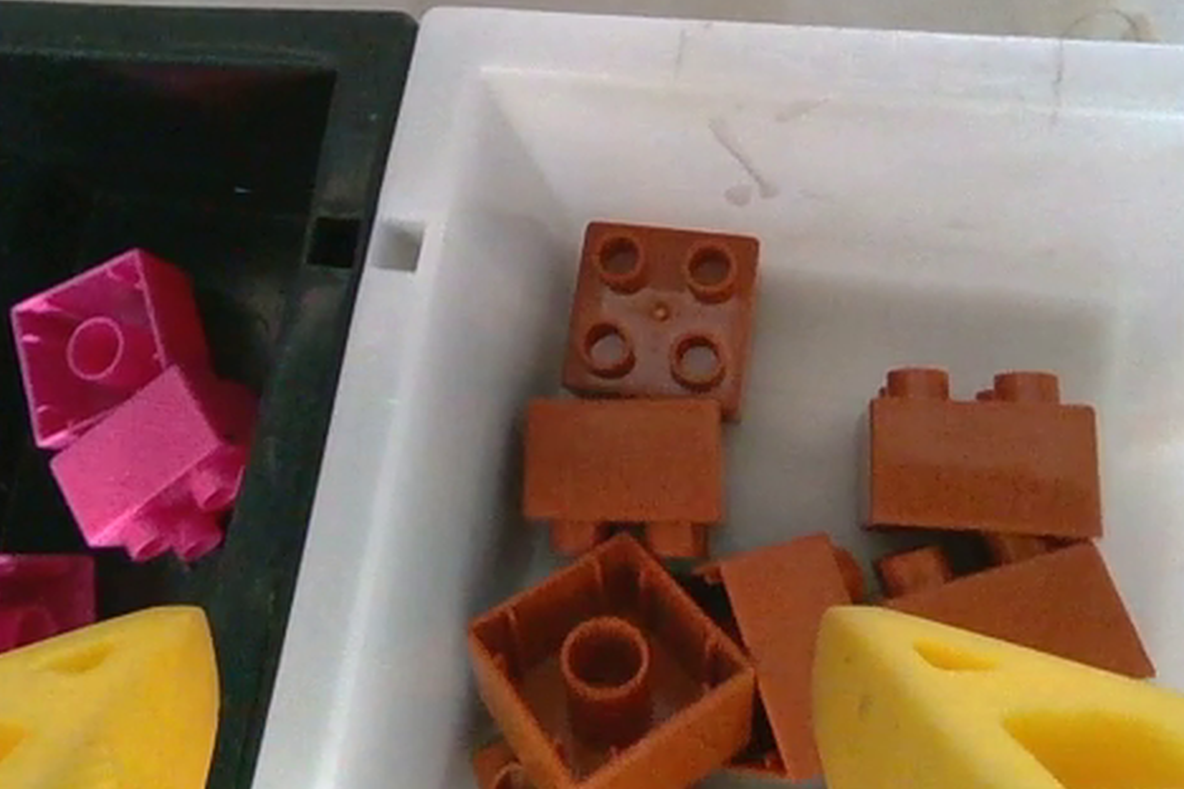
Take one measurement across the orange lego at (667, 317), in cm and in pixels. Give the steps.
True size: about 3.1 cm
Endpoints: (572, 304), (750, 329)
Apparent size = sqrt((750 - 572)^2 + (329 - 304)^2) = 180 px
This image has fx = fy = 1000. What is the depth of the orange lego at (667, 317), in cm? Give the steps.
Depth = focal length * true size / apparent size = 1000 * 3.1 / 180 = 17.2 cm
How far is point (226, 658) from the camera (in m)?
0.12
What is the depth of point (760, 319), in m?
0.19
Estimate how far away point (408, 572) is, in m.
0.13
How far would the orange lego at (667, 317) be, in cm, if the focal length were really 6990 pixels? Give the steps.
Depth = focal length * true size / apparent size = 6990 * 3.1 / 180 = 120.4 cm
